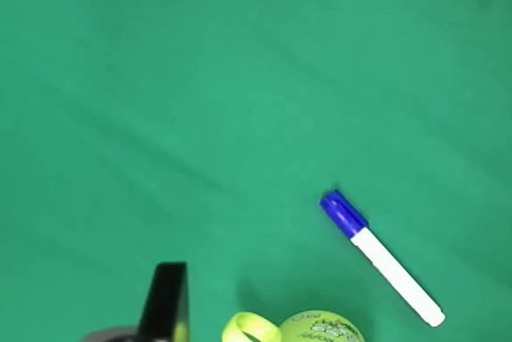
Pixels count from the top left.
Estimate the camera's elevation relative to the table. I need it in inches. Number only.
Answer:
20.4
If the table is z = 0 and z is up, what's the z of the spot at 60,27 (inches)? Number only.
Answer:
0.0
